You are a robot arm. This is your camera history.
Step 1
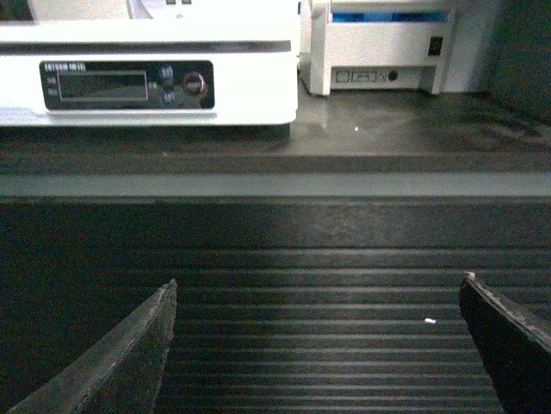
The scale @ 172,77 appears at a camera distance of 26.4cm.
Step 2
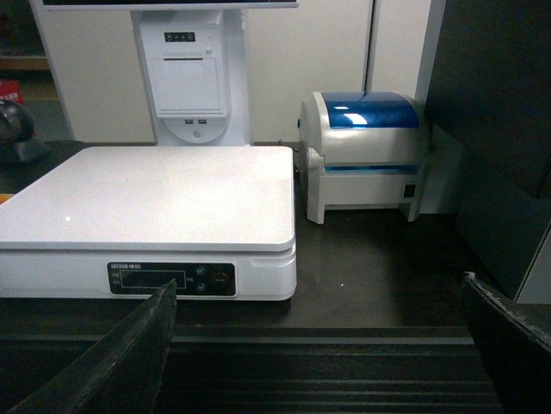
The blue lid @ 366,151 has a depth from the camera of 48.2cm.
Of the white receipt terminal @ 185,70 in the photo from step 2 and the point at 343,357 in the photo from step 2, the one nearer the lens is the point at 343,357 in the photo from step 2.
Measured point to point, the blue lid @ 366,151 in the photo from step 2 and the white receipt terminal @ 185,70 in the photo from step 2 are 32.0cm apart.
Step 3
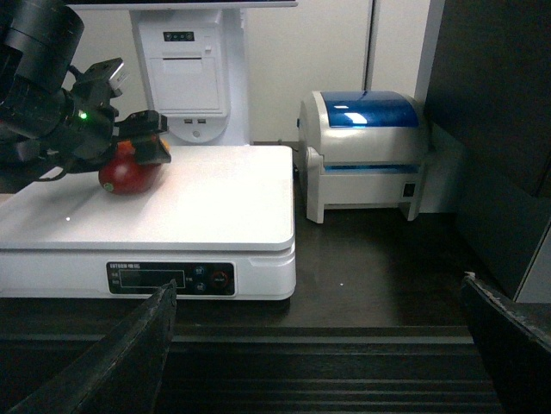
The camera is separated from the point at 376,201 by 52.1cm.
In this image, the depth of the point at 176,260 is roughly 34.9cm.
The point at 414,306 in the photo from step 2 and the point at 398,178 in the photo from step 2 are 18.9cm apart.
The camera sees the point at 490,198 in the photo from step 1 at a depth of 29.4cm.
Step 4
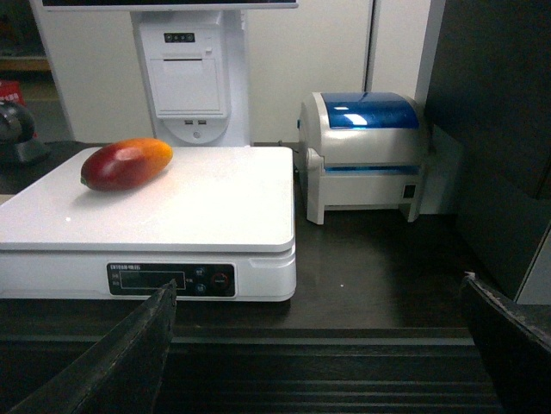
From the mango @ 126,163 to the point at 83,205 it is 7.0cm.
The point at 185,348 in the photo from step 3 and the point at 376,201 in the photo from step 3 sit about 33.0cm from each other.
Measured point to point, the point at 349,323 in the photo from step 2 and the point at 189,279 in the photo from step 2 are 17.5cm apart.
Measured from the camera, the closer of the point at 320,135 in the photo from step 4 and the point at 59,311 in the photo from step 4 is the point at 59,311 in the photo from step 4.
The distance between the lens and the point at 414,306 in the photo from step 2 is 39.3cm.
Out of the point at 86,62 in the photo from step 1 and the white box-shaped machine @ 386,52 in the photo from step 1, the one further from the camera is the white box-shaped machine @ 386,52 in the photo from step 1.
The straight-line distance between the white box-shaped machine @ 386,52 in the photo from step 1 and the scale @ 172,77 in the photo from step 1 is 27.9cm.
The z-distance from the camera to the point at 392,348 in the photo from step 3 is 38.2cm.
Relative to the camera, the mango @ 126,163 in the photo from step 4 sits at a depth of 41.4cm.
